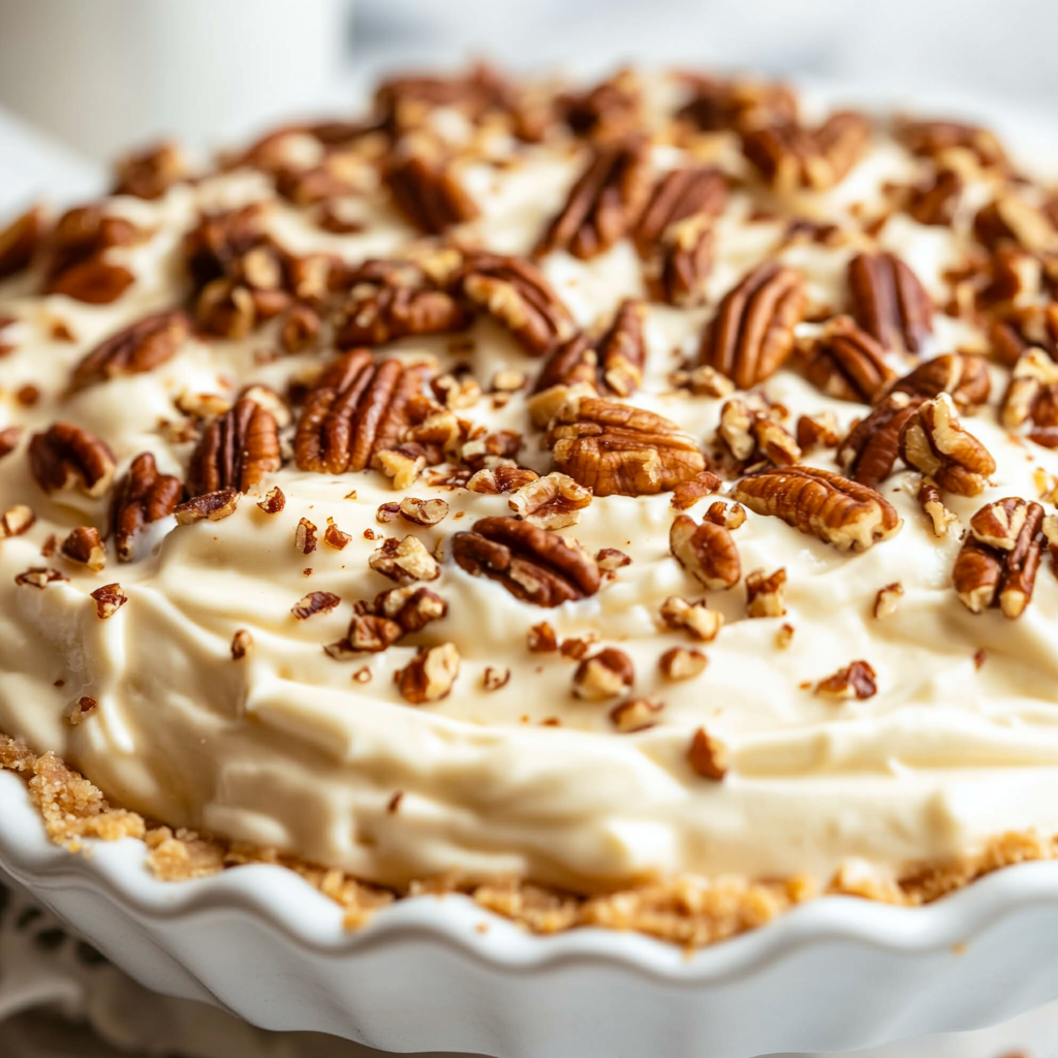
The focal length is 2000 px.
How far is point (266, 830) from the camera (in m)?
0.34
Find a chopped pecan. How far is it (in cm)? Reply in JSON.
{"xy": [820, 504], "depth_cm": 36.2}
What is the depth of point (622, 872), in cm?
33.2
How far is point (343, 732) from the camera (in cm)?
34.3
